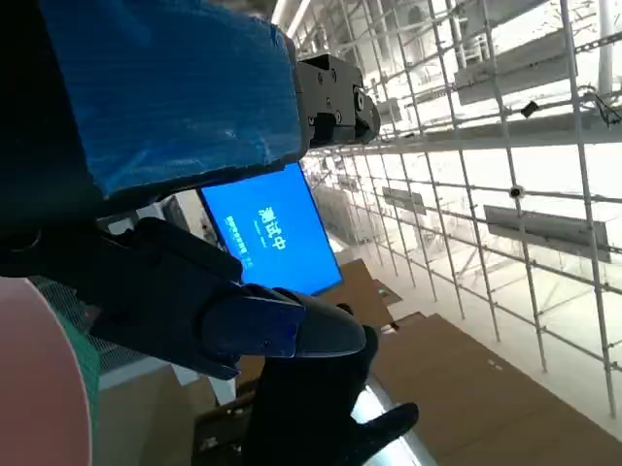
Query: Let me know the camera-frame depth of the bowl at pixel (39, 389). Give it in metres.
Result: 0.278 metres
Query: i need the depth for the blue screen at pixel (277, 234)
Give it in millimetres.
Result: 1245 millimetres
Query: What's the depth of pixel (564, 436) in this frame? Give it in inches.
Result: 91.5 inches
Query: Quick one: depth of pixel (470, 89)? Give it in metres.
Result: 3.369 metres
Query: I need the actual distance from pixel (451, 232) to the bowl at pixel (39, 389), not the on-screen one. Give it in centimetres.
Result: 462.5 centimetres
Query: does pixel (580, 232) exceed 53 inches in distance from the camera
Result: yes
